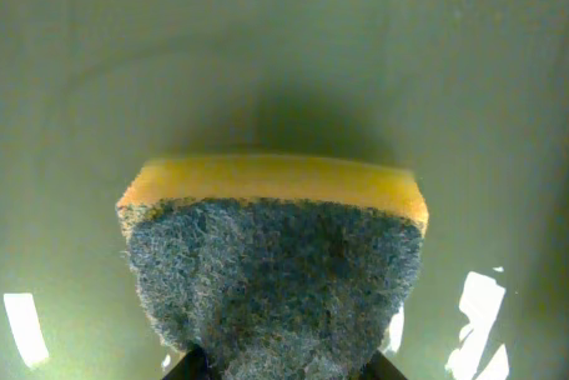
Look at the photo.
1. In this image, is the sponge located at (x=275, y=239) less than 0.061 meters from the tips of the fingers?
yes
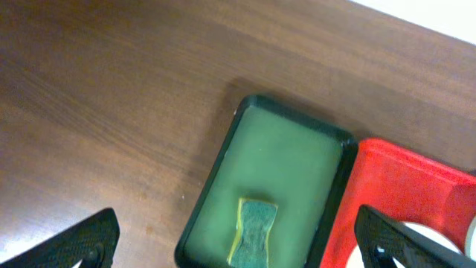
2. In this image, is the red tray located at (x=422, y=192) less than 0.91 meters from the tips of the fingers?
yes
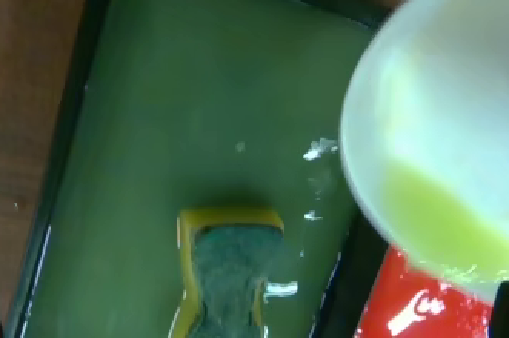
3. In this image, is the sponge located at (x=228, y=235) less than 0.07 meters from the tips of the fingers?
no
